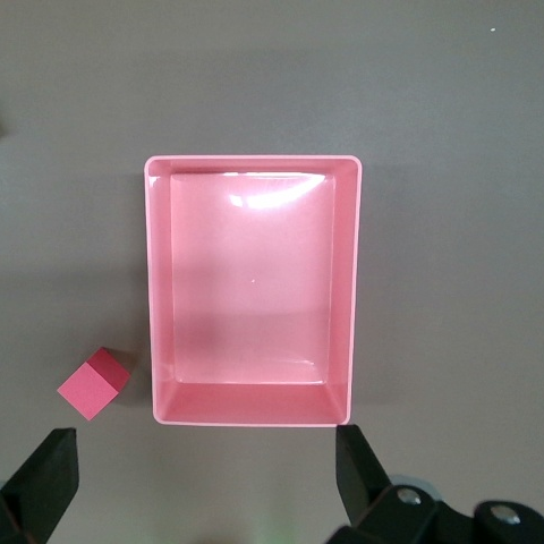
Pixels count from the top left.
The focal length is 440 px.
Q: how far forward along the gripper's pointing direction is the pink bin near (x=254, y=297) relative to the finger tips
A: It's 0.442 metres.
Q: left shift needed to align gripper with the pink bin?
A: no
